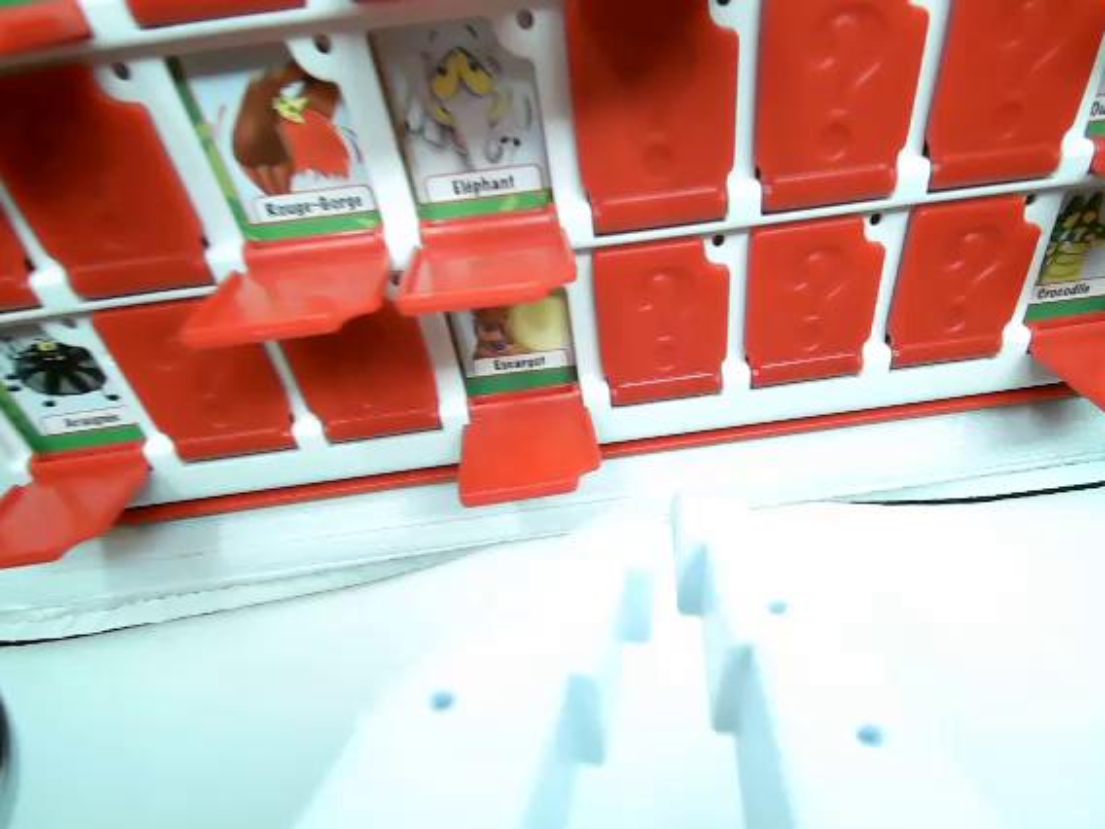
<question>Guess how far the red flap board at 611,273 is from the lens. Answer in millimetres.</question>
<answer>133 millimetres.</answer>
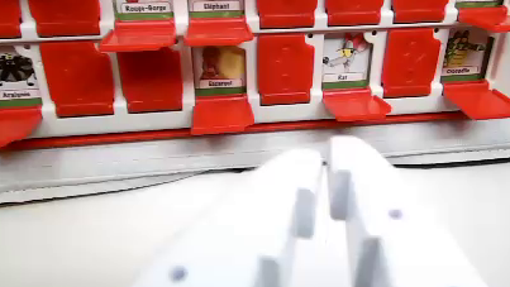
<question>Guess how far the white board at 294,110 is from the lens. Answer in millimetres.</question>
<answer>224 millimetres.</answer>
